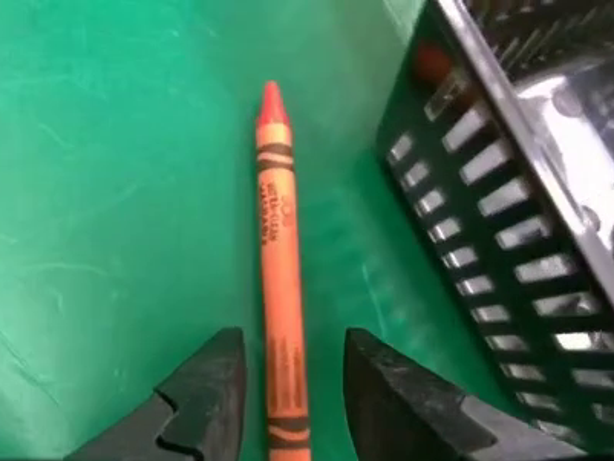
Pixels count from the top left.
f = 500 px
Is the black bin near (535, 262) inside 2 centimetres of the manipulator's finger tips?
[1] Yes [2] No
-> [2] No
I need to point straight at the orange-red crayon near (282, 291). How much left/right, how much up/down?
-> Left 0.5 centimetres and up 1.4 centimetres
